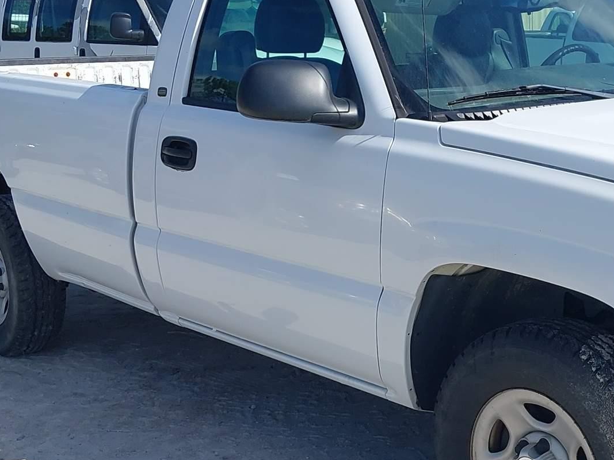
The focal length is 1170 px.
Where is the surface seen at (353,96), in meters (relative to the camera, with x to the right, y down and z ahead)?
(0.15, -0.44, 3.89)

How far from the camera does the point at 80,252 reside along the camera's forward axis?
5.35 m

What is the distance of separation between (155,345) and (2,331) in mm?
755

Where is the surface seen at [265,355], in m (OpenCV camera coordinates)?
(-0.16, 0.49, 4.63)

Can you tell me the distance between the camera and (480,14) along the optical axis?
4091 mm

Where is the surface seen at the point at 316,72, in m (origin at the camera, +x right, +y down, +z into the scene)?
(0.03, -0.50, 3.73)

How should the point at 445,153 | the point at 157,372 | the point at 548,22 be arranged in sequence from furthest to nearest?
the point at 157,372
the point at 548,22
the point at 445,153

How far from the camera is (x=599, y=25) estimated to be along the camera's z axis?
4349 millimetres

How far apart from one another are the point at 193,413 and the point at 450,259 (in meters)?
2.15

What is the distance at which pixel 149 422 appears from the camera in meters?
5.19

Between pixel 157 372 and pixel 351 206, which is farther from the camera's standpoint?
pixel 157 372

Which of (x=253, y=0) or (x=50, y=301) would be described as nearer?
(x=253, y=0)

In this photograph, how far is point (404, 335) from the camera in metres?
3.69

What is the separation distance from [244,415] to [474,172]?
219cm

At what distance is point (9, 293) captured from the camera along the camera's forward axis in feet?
19.7

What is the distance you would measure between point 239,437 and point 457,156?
196 centimetres

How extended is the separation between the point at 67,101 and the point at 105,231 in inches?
25.1

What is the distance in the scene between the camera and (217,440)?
194 inches

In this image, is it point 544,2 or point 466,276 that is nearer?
point 466,276

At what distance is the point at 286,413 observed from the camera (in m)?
5.20

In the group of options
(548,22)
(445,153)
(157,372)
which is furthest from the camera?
(157,372)

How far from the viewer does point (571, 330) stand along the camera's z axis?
3211 mm

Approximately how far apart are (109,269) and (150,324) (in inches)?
66.5
